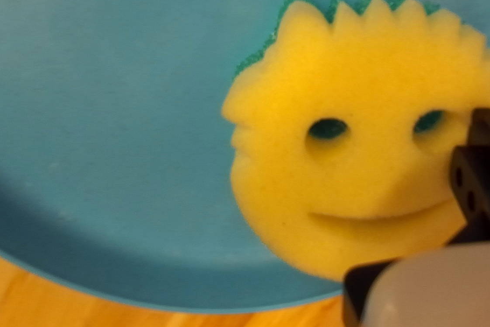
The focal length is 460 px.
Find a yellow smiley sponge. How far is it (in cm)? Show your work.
Location: (356, 96)
Edges: (295, 267), (417, 1)
Span in pixels = sqrt((417 - 295)**2 + (267 - 1)**2) = 293 px
Real span ~ 10.0 cm
Distance = focal length * real span / span in pixels = 460 * 10.0 / 293 = 15.7 cm
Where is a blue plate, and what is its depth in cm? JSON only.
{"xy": [82, 21], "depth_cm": 15.6}
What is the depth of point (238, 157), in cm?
15.2
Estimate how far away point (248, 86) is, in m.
0.139
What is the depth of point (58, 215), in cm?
18.2
